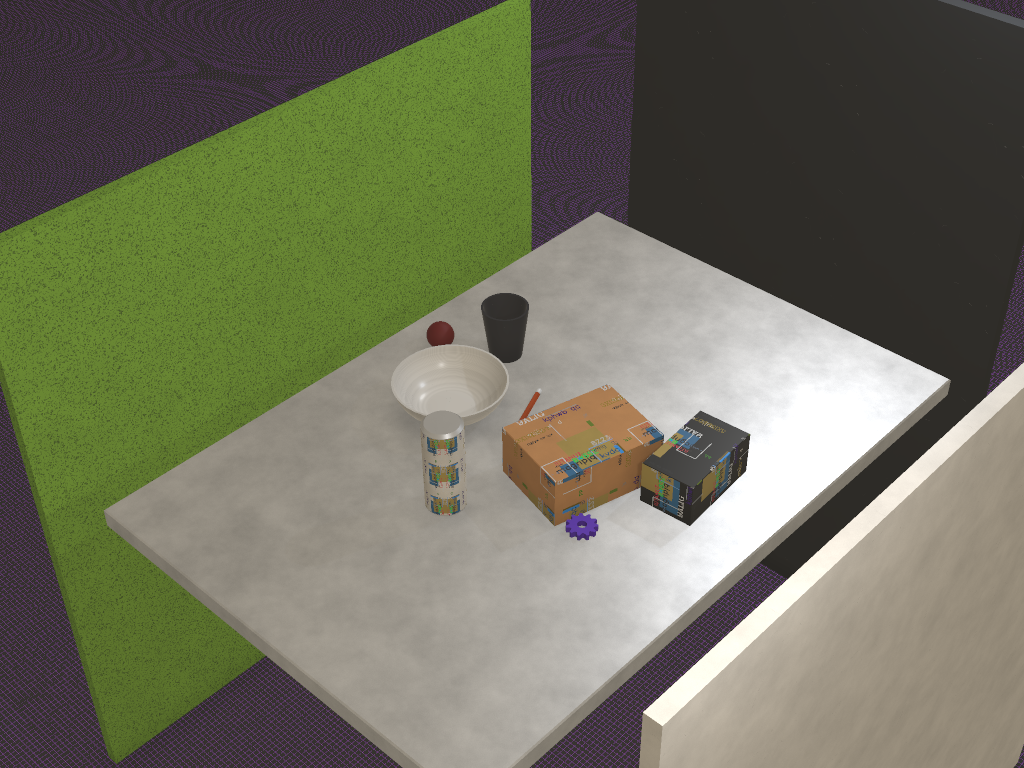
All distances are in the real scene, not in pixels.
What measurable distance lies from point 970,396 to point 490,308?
713 millimetres

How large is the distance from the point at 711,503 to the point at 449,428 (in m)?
0.349

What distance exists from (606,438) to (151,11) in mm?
3171

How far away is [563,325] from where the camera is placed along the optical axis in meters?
2.161

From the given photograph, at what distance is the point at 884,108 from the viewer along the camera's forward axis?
203.3 cm

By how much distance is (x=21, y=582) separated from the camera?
2663mm

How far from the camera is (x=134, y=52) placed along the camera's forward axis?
4.306 meters

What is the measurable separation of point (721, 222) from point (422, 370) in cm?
59.8

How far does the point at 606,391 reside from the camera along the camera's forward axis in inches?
75.70

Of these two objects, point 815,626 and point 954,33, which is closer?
point 815,626

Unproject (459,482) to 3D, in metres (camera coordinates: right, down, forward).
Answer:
(-0.064, 0.121, 1.822)

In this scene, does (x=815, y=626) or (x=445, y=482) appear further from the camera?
(x=445, y=482)

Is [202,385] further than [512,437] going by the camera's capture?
Yes

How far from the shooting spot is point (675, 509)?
1835 millimetres

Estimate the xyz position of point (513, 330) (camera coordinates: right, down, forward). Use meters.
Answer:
(0.002, -0.074, 2.050)

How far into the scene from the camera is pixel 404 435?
1974mm

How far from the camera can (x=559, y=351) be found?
211.3 centimetres
